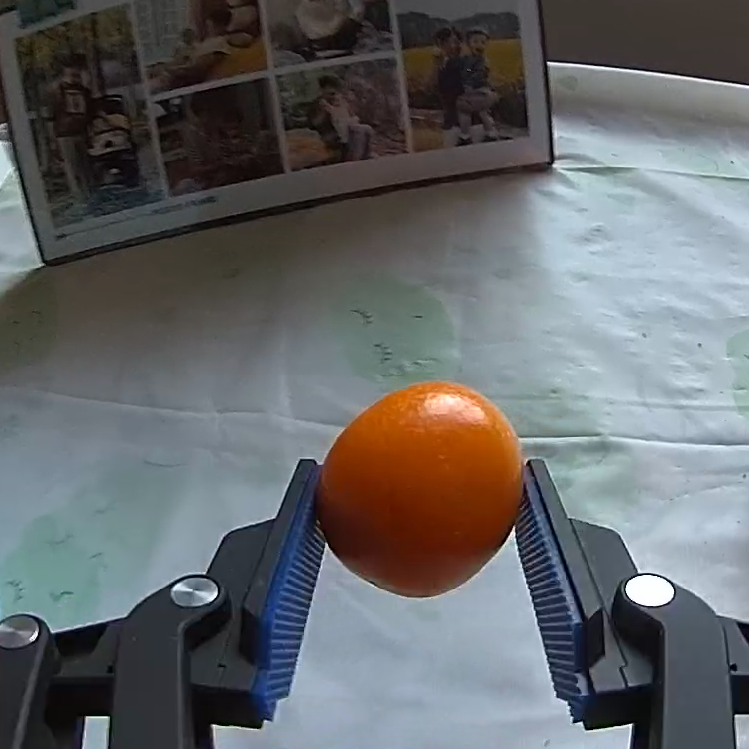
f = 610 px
<question>Nudging the photo collage board seen at 200,89 so it sits nearer the image's vertical centre line means moving it which way, right or left?</question>
<answer>right</answer>
<question>Which half of the frame is the better place to drop a tool that must not touch the part of the photo collage board seen at 200,89, right or left?</question>
<answer>right</answer>
